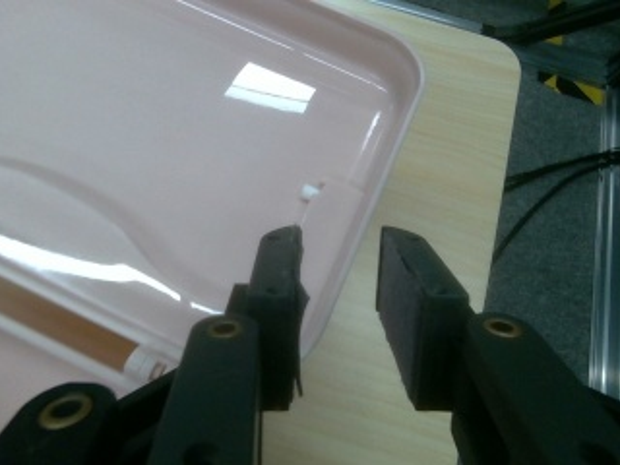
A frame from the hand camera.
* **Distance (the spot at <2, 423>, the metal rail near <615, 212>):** 1137 millimetres
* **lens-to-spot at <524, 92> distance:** 1028 millimetres
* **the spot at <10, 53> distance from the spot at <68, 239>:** 91 millimetres
